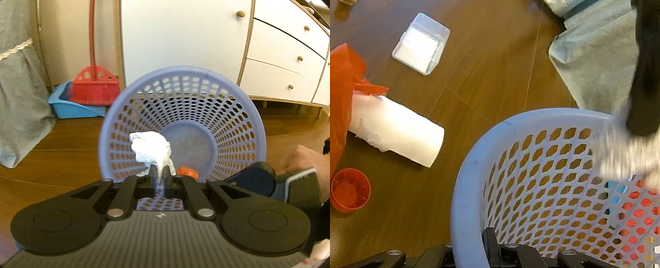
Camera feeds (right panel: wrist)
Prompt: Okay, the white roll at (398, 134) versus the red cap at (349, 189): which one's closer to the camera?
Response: the red cap

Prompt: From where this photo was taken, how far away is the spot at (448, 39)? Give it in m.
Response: 0.375 meters

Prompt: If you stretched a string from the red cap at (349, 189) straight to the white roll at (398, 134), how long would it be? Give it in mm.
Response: 68 millimeters

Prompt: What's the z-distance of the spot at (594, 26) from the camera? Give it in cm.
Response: 67.2 centimeters

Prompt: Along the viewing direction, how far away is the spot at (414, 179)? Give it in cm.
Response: 24.9 centimeters

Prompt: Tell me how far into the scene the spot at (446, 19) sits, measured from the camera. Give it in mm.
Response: 391 millimeters

